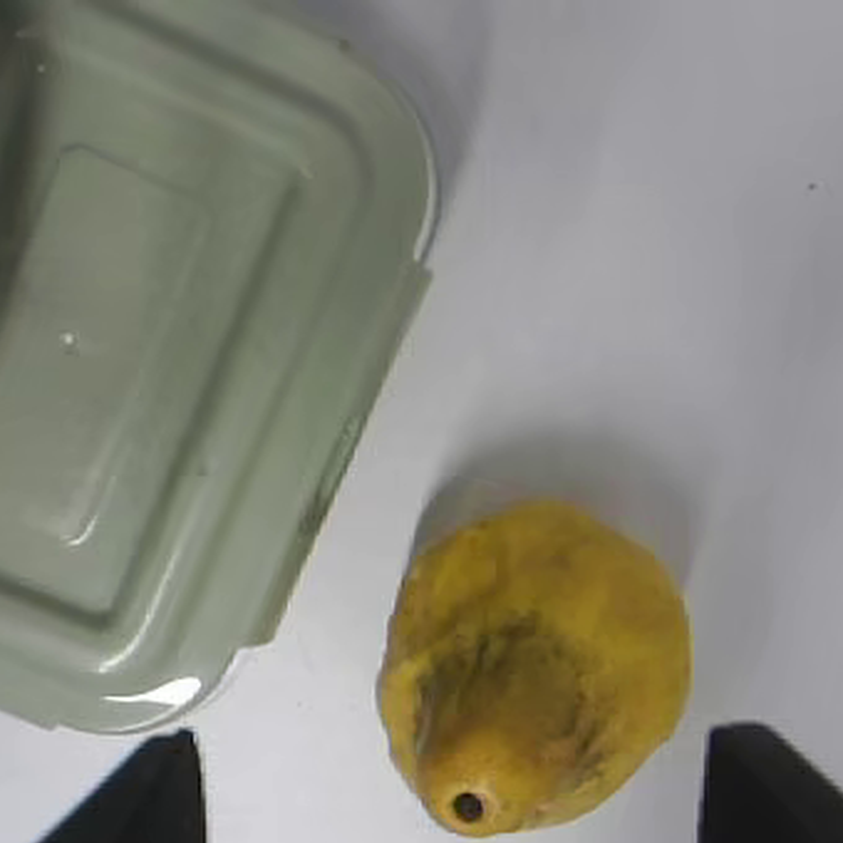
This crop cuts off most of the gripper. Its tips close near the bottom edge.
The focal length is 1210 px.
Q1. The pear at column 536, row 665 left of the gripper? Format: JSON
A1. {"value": false}

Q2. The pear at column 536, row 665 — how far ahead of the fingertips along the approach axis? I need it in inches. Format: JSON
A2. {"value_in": 4.0}

